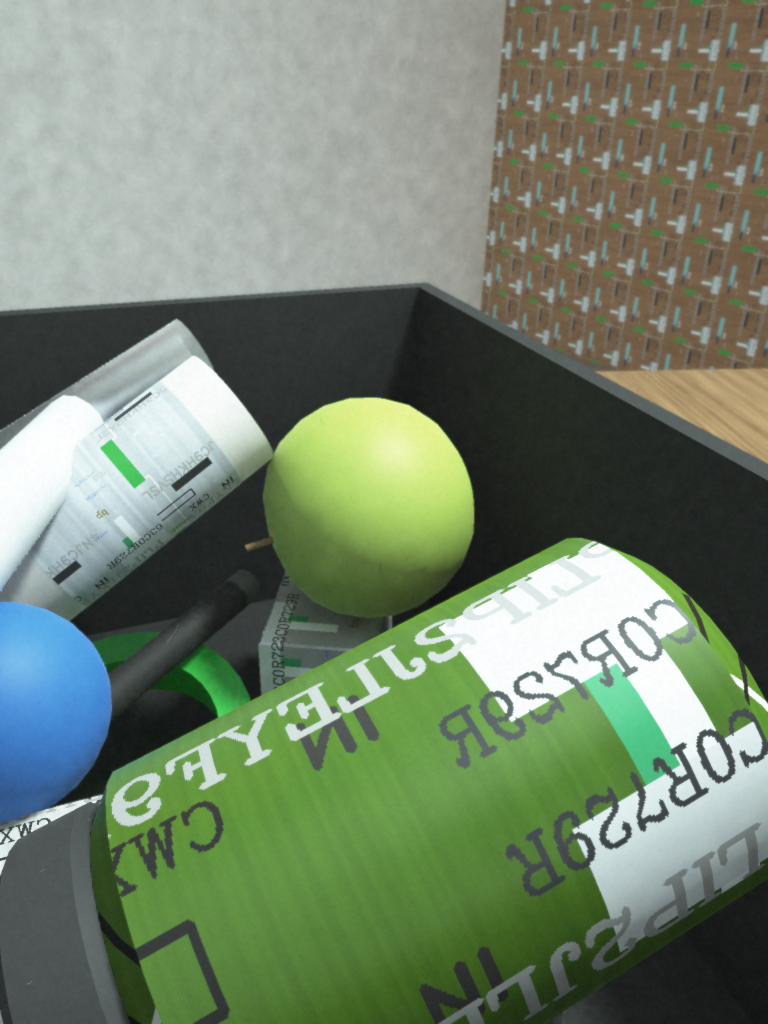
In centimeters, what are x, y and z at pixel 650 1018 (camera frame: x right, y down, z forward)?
(8.4, 15.9, 25.5)

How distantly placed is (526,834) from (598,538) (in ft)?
0.621

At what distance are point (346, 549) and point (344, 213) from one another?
2.893 meters

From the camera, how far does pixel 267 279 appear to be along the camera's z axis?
2.841m

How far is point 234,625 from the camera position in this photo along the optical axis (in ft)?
1.410

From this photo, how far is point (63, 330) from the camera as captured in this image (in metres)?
0.348

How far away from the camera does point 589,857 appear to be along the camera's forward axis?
0.116m

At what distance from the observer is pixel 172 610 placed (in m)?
0.431

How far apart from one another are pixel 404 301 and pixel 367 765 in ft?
1.034

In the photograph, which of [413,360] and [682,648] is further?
[413,360]

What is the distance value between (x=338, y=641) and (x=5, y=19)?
7.813 ft

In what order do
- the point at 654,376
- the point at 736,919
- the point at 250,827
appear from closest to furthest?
the point at 250,827
the point at 736,919
the point at 654,376

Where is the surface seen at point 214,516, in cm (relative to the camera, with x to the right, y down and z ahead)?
(-8.7, 0.2, 41.5)

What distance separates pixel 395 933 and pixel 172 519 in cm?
18.7

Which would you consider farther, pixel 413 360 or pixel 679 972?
pixel 413 360

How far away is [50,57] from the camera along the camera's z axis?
2156 mm

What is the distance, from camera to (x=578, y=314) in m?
3.207

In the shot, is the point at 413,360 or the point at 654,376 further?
the point at 654,376

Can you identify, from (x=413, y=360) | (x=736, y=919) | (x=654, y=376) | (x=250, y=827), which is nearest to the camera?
(x=250, y=827)

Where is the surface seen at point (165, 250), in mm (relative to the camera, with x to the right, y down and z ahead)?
(-690, -826, 2563)

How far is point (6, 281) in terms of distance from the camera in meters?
2.297

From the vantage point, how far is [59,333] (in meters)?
0.348
